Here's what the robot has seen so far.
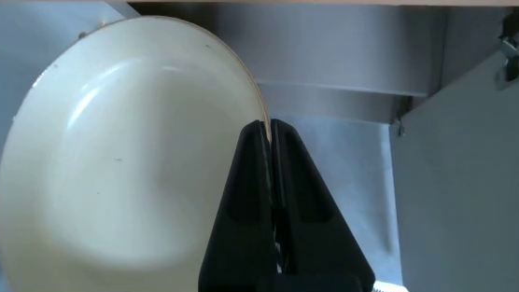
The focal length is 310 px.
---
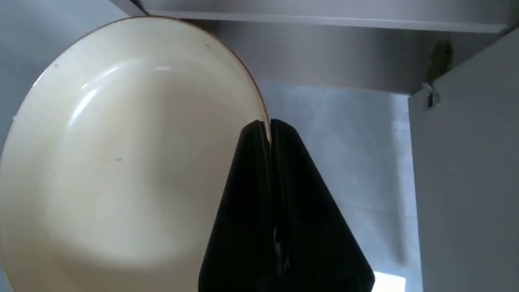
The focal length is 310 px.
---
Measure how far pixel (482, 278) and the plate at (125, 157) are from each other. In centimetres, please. 36.0 centimeters
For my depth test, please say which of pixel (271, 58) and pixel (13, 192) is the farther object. pixel (271, 58)
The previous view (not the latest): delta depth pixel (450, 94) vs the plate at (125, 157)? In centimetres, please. 24.6 centimeters
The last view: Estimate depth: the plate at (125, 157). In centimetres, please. 15.7 centimeters
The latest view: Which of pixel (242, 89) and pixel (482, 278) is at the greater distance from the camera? pixel (482, 278)
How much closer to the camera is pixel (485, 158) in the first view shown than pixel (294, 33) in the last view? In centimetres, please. 27.3 centimeters
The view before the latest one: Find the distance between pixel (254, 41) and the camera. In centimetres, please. 56.8 centimeters
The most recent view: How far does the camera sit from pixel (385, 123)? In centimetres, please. 67.9 centimeters
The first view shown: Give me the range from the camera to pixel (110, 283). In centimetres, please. 13.1 centimeters
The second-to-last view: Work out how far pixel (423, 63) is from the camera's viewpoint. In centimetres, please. 50.5 centimeters
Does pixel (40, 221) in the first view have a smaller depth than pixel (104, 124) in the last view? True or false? true
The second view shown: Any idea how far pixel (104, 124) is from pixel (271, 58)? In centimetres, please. 47.6 centimeters
